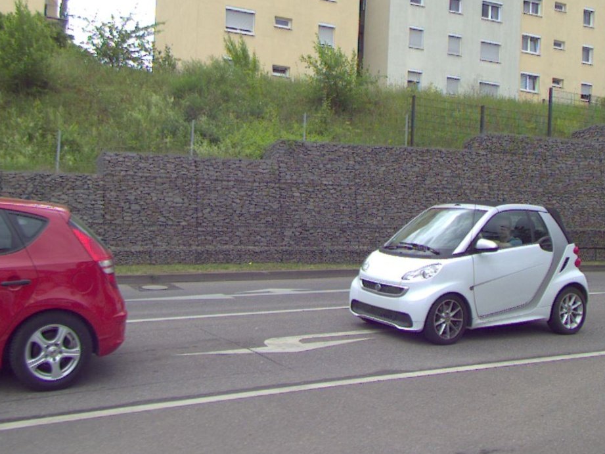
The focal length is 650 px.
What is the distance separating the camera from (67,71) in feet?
59.6

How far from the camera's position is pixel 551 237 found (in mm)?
7898

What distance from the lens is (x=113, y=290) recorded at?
5.35 meters

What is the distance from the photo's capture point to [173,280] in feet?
36.0

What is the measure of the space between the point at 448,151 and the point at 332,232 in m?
3.96

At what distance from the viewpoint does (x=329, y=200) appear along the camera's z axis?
15424 millimetres

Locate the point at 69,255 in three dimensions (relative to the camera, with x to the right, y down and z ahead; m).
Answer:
(-1.84, 0.22, 5.03)

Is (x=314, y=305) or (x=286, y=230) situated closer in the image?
(x=314, y=305)

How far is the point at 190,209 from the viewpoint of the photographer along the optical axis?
45.5 ft

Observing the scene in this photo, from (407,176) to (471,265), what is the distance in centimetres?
925

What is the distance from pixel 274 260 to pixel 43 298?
8.58 m

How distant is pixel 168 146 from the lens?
15.3 m

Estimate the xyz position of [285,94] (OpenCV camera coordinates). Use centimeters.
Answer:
(-54, -388, 1965)

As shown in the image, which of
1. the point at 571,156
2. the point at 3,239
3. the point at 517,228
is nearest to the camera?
the point at 3,239

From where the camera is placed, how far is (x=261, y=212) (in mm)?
14664

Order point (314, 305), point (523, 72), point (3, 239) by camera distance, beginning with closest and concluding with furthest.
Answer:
1. point (3, 239)
2. point (314, 305)
3. point (523, 72)

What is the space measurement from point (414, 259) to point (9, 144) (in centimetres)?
1080

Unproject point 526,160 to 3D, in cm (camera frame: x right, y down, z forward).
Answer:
(610, -176, 1807)

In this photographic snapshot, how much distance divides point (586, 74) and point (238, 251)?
42.4 metres

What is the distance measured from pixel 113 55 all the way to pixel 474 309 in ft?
55.0

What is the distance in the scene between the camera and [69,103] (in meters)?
16.8

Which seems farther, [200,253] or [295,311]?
[200,253]

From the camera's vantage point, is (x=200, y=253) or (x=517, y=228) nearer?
(x=517, y=228)
